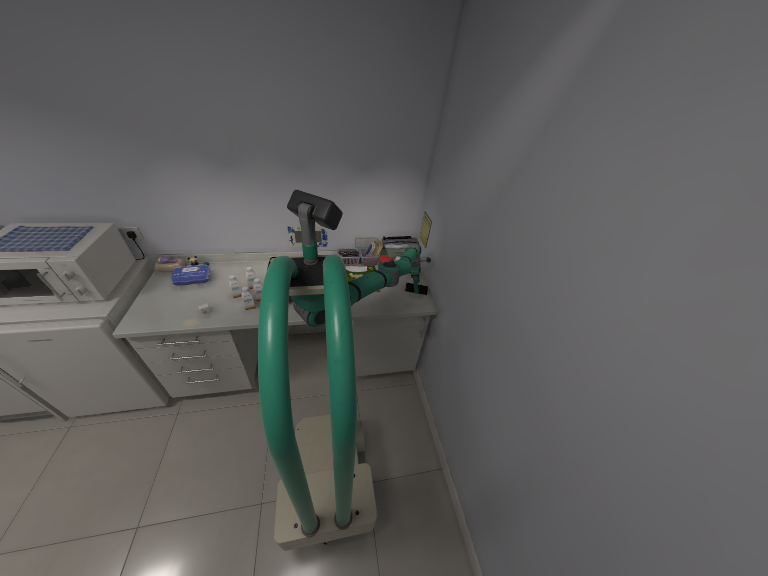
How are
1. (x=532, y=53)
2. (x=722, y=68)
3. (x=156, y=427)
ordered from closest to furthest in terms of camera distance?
(x=722, y=68), (x=532, y=53), (x=156, y=427)

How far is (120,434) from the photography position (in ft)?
5.832

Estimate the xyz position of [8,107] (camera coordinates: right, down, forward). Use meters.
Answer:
(-1.636, -0.786, 1.232)

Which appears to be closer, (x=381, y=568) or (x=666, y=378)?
(x=666, y=378)

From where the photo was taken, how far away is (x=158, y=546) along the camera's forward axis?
1.419m

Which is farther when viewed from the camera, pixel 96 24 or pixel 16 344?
pixel 16 344

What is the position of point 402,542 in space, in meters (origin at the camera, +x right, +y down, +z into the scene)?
(0.099, 1.367, 1.519)

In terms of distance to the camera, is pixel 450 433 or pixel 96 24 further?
pixel 450 433

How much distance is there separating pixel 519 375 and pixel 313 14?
5.624ft

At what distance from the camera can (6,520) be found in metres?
1.437

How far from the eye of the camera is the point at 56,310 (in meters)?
1.411

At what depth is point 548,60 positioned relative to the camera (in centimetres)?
84.4

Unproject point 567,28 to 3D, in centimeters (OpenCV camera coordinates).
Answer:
(50.4, -71.2, 77.6)

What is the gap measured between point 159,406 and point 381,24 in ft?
8.514

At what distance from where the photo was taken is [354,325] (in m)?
1.744

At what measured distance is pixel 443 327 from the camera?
5.604 feet

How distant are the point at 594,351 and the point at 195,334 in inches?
70.15

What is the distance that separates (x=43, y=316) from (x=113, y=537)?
1160 mm

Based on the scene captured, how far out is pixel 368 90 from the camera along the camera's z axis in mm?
1435

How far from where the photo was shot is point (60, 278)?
1.355m

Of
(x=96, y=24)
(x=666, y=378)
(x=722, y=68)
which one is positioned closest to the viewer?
(x=722, y=68)

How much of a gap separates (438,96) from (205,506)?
256.2cm

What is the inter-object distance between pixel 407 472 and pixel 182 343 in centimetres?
151.9
